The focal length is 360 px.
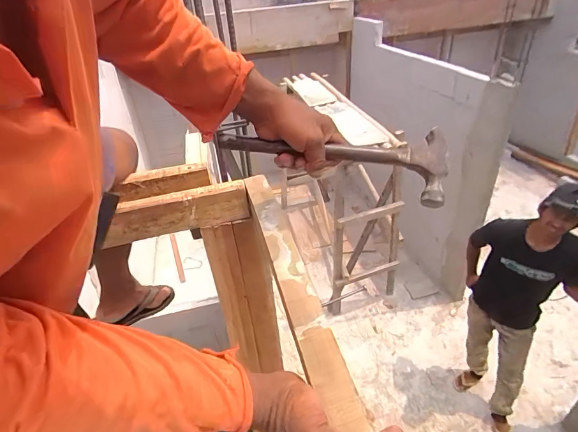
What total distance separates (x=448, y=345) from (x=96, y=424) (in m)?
2.716

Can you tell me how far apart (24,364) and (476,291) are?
2195 millimetres

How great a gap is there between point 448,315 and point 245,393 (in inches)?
106.63

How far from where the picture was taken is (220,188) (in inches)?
23.33

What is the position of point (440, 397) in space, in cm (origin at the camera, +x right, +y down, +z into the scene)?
(95.6, 114.9, 228.2)

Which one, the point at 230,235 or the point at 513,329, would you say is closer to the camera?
the point at 230,235

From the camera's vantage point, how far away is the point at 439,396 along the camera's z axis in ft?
7.518

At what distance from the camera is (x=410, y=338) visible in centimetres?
260.5

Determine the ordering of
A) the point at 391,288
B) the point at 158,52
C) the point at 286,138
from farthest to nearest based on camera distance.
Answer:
1. the point at 391,288
2. the point at 286,138
3. the point at 158,52

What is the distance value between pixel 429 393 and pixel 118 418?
2.517 metres

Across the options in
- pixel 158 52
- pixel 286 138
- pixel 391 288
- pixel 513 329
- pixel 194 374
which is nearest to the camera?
pixel 194 374

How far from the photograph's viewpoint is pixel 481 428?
2.112 metres

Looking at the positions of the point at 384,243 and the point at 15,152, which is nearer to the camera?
the point at 15,152

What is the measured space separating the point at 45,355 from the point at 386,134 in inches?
85.46

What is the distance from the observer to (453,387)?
2302mm

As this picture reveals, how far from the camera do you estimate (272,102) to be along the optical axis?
0.424 m

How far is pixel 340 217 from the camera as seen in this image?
7.952 feet

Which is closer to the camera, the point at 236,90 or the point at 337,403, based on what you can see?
the point at 337,403

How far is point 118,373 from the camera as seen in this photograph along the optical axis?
24.5 centimetres

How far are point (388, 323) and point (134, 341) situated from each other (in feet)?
8.935

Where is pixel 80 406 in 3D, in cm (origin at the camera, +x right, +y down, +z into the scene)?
(-13.2, 12.1, 22.3)

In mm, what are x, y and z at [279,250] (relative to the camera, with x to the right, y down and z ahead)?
(-13, 43, 445)

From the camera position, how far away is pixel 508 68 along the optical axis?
2.049 meters
